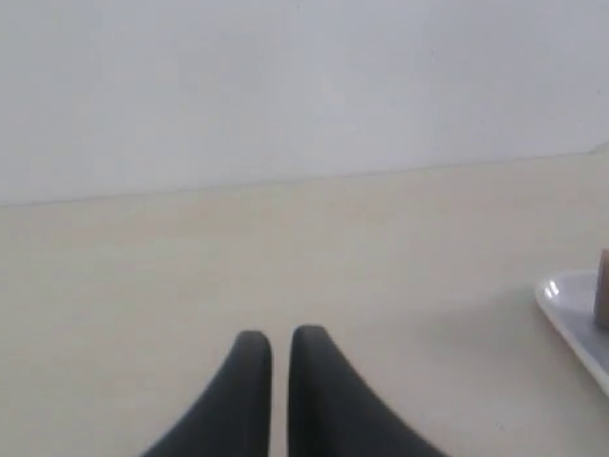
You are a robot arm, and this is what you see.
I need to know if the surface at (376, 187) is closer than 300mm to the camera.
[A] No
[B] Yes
A
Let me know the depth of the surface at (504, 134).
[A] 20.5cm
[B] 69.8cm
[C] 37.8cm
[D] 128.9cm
B
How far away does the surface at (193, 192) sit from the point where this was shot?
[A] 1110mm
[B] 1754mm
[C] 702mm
C
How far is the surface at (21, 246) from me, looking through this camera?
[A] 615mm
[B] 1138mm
A
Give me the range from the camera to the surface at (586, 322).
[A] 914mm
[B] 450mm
B
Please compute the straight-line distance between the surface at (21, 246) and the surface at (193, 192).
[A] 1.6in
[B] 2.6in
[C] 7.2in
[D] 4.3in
C
